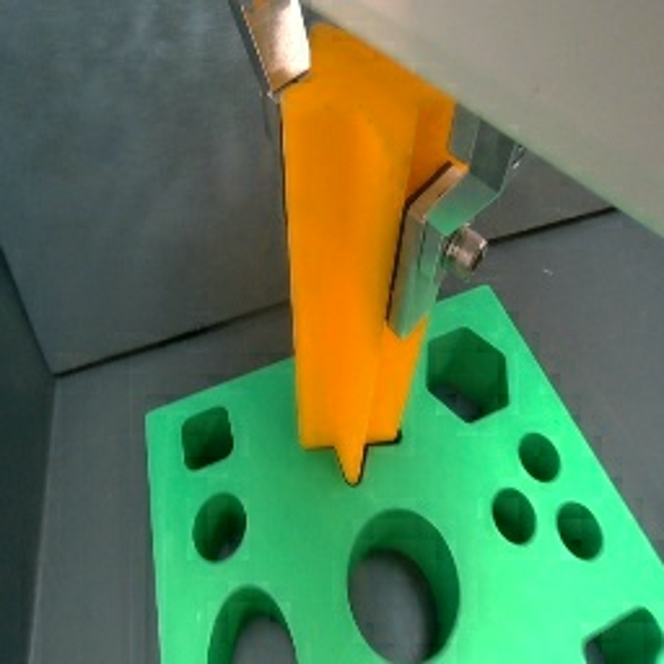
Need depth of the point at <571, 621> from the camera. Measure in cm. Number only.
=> 18.0
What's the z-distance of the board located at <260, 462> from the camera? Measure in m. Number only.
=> 0.218
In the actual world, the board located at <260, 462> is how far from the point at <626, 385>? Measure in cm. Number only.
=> 27.0
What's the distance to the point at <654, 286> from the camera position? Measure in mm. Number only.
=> 344
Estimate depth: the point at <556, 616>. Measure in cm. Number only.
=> 18.1
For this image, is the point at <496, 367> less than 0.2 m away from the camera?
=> Nope.
